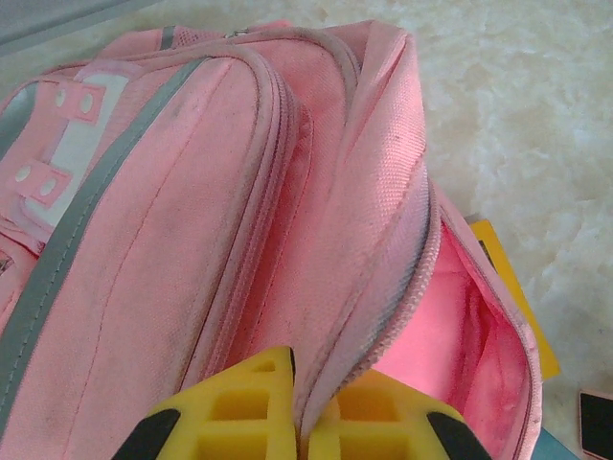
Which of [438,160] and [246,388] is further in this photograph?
[438,160]

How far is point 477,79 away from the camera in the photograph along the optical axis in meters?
0.395

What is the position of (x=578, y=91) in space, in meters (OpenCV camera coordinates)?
(0.296, -0.151, 0.397)

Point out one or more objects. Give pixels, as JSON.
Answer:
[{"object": "main pocket", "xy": [460, 326]}]

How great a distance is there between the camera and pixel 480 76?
39.6cm

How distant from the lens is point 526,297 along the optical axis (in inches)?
13.58

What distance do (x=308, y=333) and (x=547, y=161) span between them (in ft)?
1.331

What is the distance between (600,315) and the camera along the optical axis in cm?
34.4

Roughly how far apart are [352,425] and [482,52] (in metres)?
0.451

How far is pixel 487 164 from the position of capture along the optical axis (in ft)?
1.225

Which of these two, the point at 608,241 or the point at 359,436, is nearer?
the point at 359,436

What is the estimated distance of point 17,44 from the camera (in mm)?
382

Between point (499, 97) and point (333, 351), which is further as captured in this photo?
point (499, 97)

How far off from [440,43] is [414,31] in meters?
0.031

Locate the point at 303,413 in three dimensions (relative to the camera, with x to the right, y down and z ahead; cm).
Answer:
(0.1, 3.1, 6.5)

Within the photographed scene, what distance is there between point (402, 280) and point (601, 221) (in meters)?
0.406

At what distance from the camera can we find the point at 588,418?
316 millimetres

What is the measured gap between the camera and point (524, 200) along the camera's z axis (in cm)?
36.6
